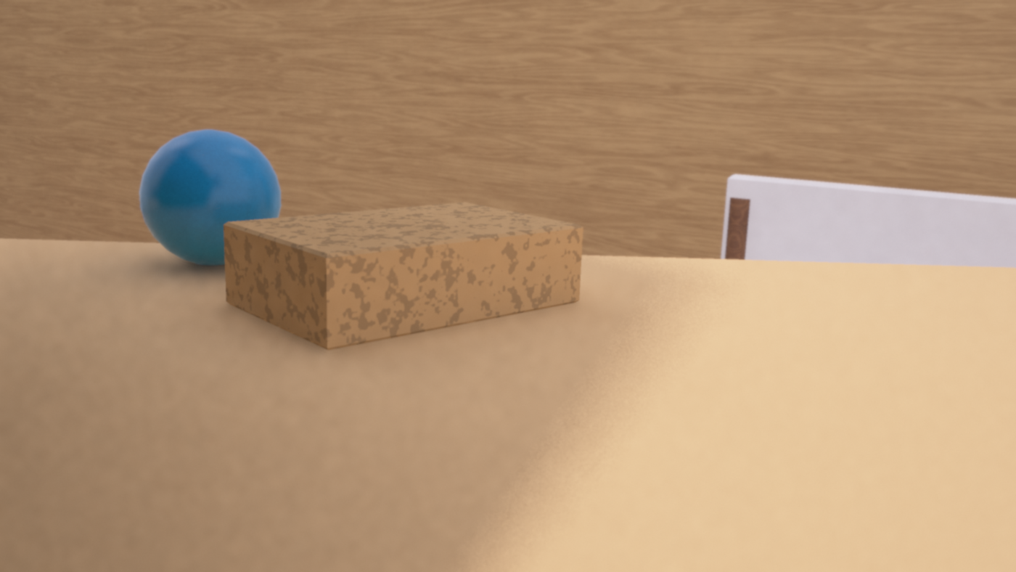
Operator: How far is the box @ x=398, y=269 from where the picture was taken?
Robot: 21.9 centimeters
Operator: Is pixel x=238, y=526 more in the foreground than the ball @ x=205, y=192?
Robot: Yes
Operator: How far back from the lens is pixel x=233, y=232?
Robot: 24.0 centimeters
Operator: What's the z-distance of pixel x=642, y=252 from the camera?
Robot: 251.6 centimeters
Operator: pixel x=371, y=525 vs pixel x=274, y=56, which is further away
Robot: Pixel x=274, y=56
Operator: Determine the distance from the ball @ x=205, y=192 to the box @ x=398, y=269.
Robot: 8.6 centimeters
